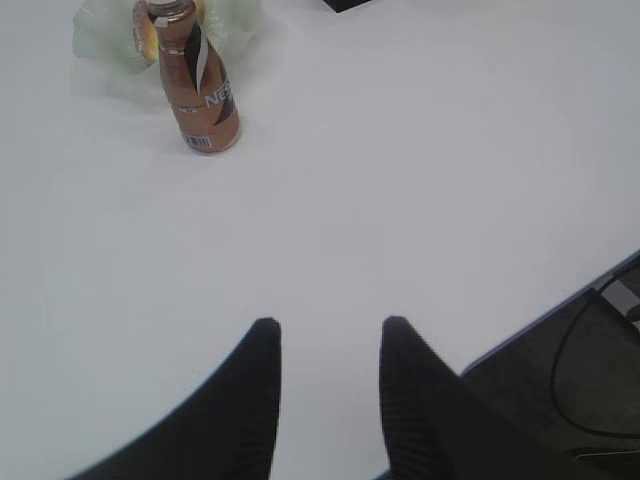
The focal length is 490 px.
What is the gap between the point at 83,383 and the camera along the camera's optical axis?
1.159 ft

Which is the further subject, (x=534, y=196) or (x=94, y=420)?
(x=534, y=196)

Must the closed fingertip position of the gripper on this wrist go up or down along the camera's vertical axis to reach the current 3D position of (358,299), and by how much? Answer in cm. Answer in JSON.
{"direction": "down", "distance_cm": 2.6}

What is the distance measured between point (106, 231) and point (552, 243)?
1.220ft

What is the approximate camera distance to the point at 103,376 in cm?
35.5

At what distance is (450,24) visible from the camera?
572 millimetres

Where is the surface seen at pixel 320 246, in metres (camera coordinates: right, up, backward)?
(0.000, -0.019, -0.404)

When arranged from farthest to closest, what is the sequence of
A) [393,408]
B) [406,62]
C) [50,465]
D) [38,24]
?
[38,24] → [406,62] → [50,465] → [393,408]

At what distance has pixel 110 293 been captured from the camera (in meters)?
0.395

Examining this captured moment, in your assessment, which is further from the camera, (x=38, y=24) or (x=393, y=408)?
(x=38, y=24)

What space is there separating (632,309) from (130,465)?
1403 millimetres

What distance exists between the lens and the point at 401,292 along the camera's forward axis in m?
0.374

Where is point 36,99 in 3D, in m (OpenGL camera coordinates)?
(-0.315, 0.138, -0.552)

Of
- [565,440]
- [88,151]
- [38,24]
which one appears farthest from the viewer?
[565,440]

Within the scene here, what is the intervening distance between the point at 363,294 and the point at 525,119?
24.3 centimetres

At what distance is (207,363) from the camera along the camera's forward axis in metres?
0.354

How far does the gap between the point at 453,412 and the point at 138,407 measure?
1.032 feet

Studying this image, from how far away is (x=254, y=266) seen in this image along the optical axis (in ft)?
1.308

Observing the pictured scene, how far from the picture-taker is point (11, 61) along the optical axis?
601 millimetres

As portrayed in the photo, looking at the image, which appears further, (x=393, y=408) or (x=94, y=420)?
(x=94, y=420)

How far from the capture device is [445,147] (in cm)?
45.9

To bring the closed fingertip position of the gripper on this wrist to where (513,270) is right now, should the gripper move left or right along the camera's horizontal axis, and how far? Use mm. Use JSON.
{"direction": "right", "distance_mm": 145}

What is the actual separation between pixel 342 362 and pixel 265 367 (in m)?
0.261

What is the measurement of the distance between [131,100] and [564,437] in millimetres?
1130

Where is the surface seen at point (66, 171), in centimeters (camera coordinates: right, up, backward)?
(-24.6, 5.1, -48.0)

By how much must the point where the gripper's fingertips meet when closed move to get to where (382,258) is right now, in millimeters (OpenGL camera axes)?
(47, 4, -272)

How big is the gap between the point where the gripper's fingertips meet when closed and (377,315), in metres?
0.250
